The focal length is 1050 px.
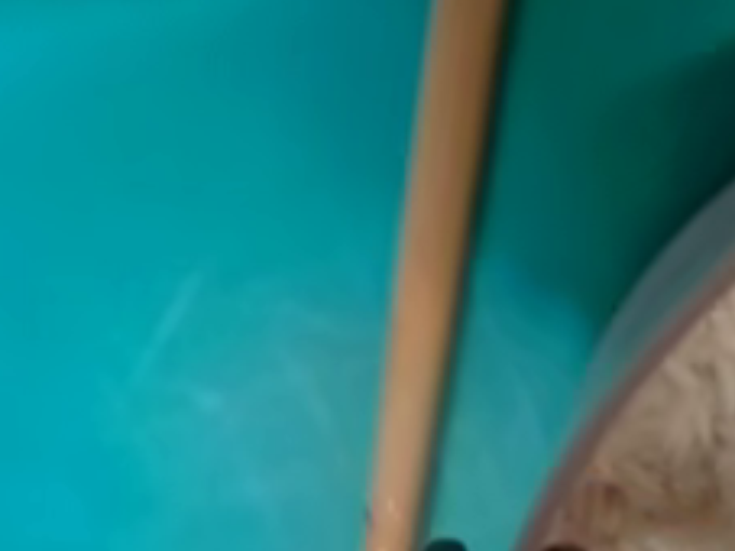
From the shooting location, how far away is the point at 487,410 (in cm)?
13.1

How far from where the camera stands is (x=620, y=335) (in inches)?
4.52

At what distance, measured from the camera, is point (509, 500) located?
0.440 feet

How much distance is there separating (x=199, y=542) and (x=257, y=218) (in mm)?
47

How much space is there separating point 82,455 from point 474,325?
0.190 ft

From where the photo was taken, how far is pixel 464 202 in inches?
4.81

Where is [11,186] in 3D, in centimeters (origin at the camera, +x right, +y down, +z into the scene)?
(-4.4, -1.1, 13.8)

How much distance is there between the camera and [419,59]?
0.12 meters

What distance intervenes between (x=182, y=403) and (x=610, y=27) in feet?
0.24

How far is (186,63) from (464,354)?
0.158ft

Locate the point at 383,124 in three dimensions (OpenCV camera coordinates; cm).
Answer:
(0.2, -1.8, 12.2)

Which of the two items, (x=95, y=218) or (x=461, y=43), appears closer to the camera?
(x=461, y=43)

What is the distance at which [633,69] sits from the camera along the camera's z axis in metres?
0.11

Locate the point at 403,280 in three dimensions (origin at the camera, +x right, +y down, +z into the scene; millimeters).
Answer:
(5, 0, 127)

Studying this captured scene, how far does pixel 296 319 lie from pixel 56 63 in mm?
42

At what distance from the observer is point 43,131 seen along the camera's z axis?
13.4cm

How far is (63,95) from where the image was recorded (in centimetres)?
13.2

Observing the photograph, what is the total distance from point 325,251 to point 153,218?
0.02 meters

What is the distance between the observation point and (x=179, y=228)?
0.439ft
